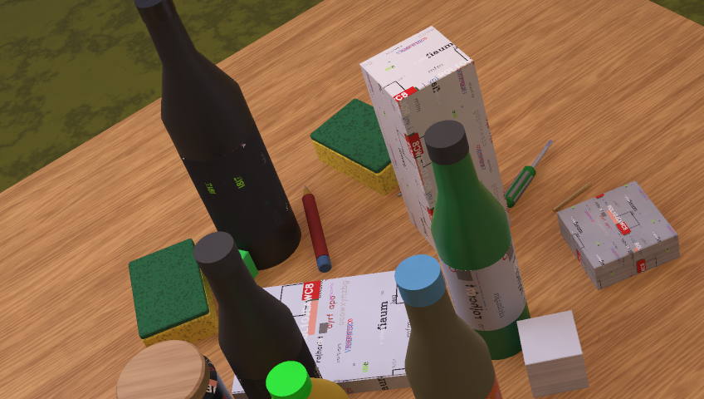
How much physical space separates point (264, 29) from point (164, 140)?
1.307 metres

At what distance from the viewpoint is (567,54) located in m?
1.167

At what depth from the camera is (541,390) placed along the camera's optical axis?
2.811 feet

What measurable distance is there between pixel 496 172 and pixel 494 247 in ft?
0.521

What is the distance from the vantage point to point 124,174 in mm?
1224

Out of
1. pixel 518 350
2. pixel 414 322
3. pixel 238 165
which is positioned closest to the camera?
pixel 414 322

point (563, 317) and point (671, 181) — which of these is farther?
point (671, 181)

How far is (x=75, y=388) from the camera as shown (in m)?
1.006

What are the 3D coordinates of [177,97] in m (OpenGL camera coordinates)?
(-0.151, 0.088, -0.922)

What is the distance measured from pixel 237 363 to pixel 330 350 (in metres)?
0.153

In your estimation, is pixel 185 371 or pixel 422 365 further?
pixel 185 371

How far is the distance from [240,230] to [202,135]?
4.74 inches

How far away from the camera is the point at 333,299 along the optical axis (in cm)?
97.4

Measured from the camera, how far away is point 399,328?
3.047ft

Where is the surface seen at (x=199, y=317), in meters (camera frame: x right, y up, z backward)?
(-0.141, -0.109, -0.985)

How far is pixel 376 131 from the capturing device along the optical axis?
1097mm

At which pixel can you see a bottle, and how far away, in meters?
(249, 317), 0.774 meters

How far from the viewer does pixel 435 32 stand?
91.7 centimetres
